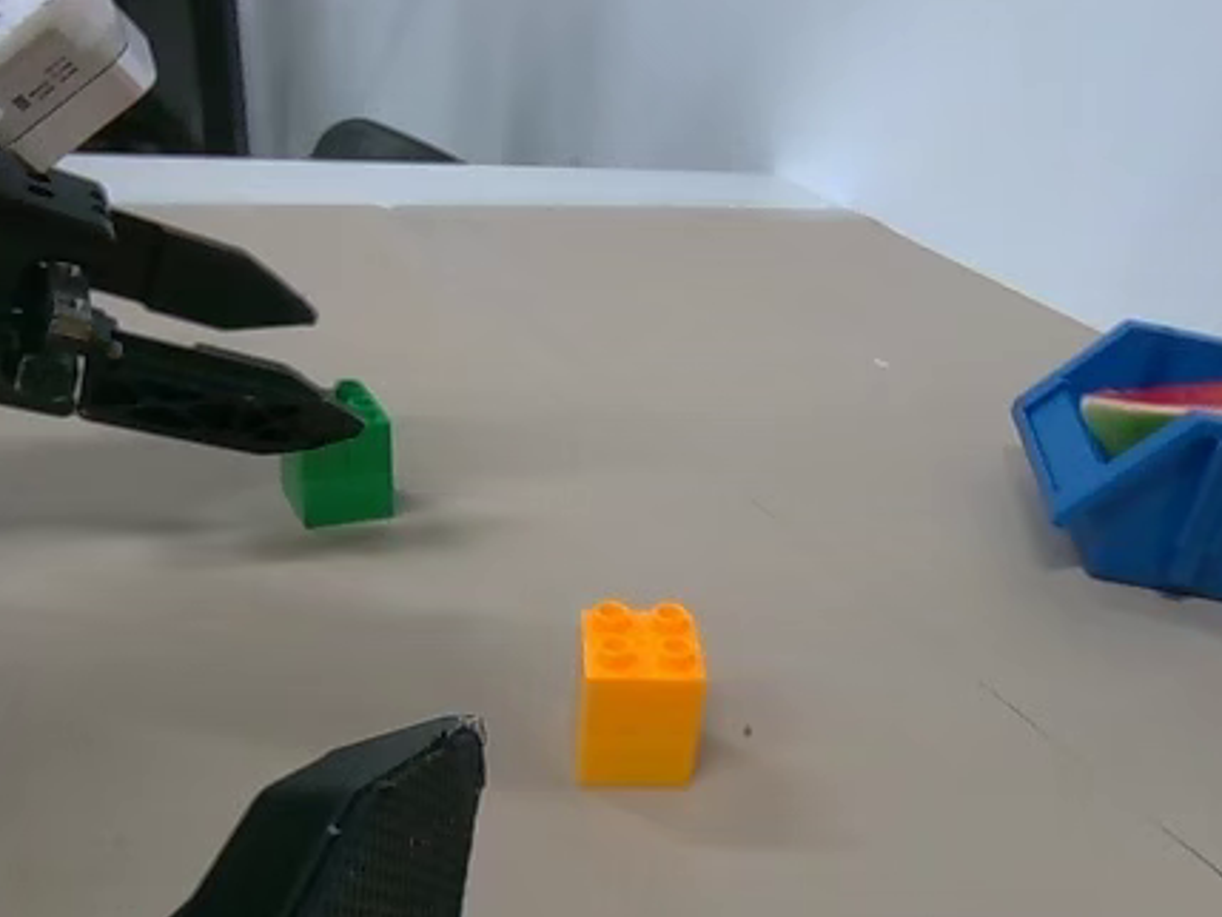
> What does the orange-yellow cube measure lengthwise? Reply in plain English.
It's 4.7 cm long.
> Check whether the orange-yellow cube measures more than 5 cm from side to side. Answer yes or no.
no
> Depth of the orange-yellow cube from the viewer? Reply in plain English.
28.4 cm, roughly.
